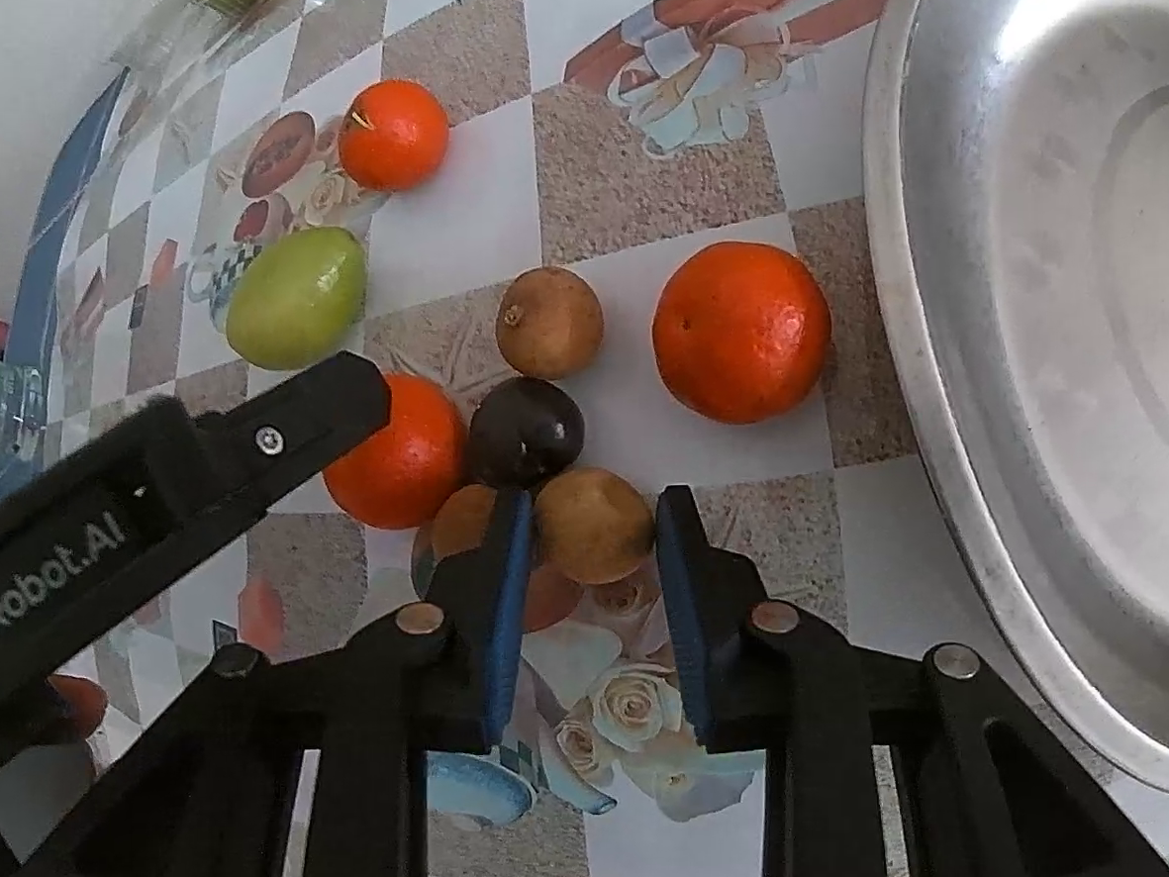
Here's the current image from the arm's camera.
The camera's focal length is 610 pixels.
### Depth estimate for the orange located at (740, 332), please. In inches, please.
Roughly 4.2 inches

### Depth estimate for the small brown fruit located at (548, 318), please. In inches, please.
Roughly 5.3 inches

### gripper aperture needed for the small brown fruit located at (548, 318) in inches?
Roughly 0.9 inches

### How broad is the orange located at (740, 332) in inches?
Roughly 1.4 inches

